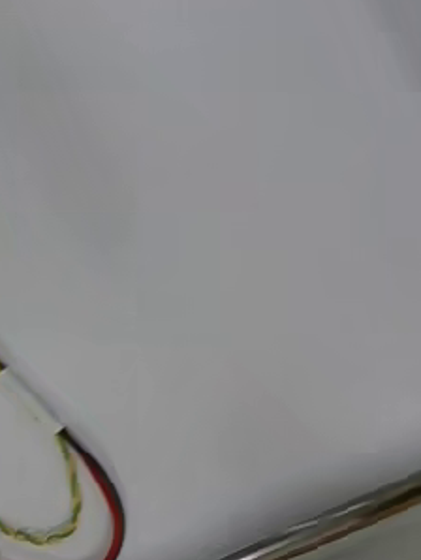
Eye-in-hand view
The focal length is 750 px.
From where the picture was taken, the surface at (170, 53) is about 18.9 cm away.
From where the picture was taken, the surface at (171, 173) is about 19.6 cm away.
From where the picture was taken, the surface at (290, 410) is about 20.7 cm away.
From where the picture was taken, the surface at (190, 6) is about 18.7 cm away.
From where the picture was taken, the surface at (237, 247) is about 19.8 cm away.
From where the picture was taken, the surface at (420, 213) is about 19.2 cm away.
